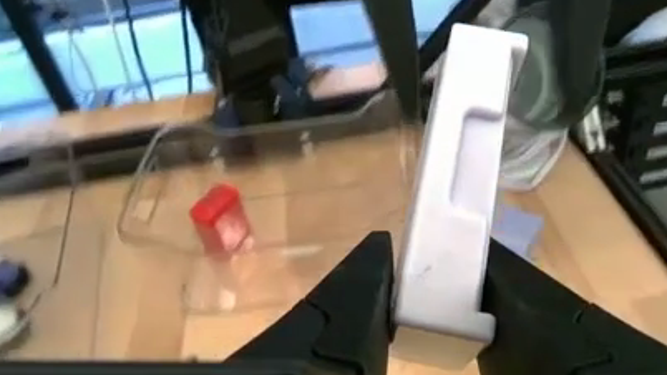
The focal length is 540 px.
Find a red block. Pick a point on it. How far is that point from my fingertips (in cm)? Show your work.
Where the fingertips would meet: at (426, 257), depth ≈ 11.0 cm
Red block: at (218, 216), depth ≈ 49.7 cm
Forward = object depth − fingertip depth = 49.7 − 11.0 = 38.7 cm
Right of the fingertips ≈ -15.7 cm
Down from the fingertips ≈ 3.0 cm
Distance = √(forward² + right² + down²) = √(38.7² + (-15.7)² + 3.0²) = 41.9 cm
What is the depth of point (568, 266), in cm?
47.9
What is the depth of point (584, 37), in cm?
11.8
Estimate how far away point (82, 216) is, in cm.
59.9
